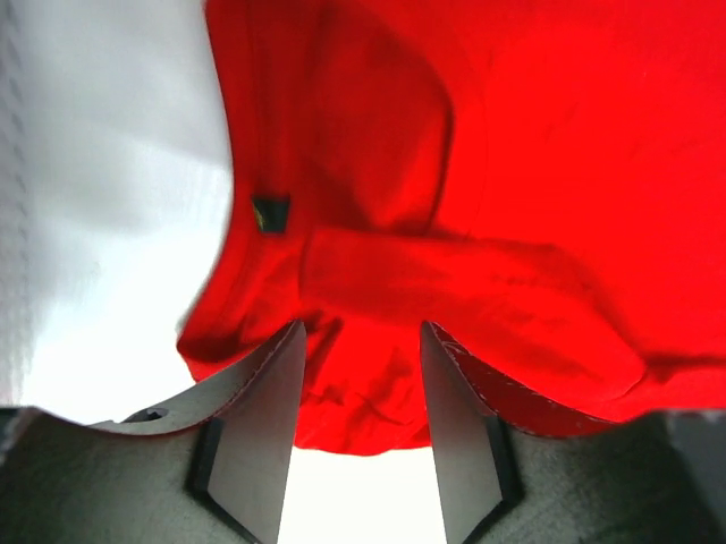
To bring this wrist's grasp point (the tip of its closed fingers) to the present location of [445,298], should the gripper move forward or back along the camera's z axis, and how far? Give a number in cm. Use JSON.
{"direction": "forward", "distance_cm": 5.3}

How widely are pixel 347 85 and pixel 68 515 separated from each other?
0.15m

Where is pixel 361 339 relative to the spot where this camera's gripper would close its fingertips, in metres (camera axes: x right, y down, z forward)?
(0.001, 0.017, 0.070)

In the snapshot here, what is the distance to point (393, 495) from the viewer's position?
327 mm

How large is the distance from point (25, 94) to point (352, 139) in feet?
0.38

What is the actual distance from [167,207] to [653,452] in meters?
0.19

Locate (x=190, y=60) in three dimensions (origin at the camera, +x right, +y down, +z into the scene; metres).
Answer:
(-0.060, -0.072, 0.154)

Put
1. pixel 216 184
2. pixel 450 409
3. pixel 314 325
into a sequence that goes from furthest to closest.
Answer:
pixel 314 325 > pixel 216 184 > pixel 450 409

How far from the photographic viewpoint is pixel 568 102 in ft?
0.51

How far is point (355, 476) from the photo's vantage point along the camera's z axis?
1.022ft

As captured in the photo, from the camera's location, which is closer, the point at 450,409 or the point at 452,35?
the point at 450,409

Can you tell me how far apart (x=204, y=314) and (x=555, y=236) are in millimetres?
167

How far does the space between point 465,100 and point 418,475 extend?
0.26 meters

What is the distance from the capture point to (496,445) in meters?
0.06

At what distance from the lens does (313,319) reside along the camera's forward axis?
21.6cm

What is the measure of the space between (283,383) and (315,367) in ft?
0.39

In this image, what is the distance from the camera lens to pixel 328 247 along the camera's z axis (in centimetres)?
19.2

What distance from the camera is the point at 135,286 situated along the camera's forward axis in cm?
20.8

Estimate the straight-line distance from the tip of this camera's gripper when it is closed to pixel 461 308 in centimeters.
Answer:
7.3

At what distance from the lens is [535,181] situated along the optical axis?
0.17m

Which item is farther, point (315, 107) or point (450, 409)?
point (315, 107)

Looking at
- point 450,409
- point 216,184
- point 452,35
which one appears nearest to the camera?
point 450,409

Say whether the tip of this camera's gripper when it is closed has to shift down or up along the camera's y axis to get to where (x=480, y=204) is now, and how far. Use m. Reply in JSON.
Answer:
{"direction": "up", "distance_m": 0.043}

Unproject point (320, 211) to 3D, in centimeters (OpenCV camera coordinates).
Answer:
(-1.8, -2.5, 18.9)

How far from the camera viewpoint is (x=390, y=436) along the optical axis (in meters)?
0.24

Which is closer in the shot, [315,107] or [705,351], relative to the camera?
[315,107]

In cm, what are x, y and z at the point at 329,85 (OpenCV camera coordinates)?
(-1.2, -6.5, 15.9)
